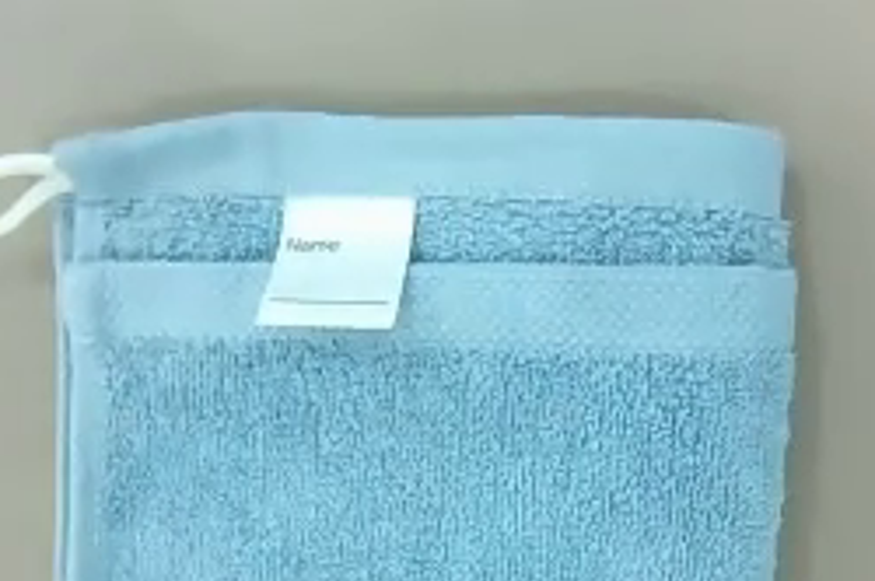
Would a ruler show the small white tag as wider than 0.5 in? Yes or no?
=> yes
